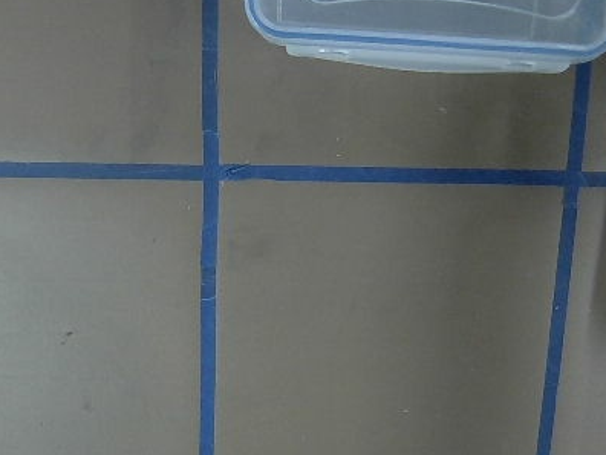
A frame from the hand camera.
As the crow flies, the surface at (136, 452) to the surface at (452, 109) is 0.313 meters.
The camera sees the surface at (452, 109) at a depth of 0.473 meters.
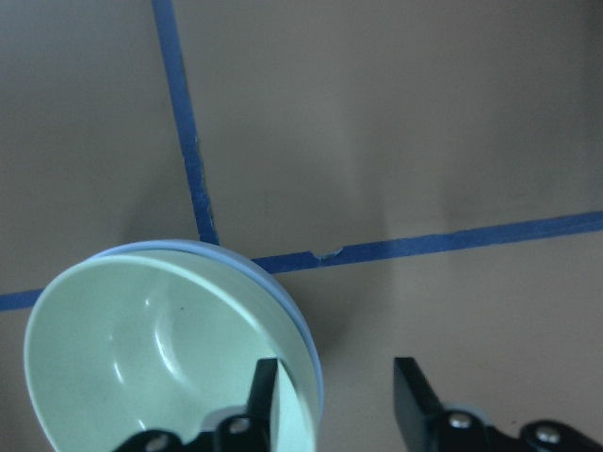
As the crow flies, the surface at (551, 88) to the surface at (176, 397) is 0.250 meters.
The camera sees the surface at (551, 88) at a depth of 0.206 meters.
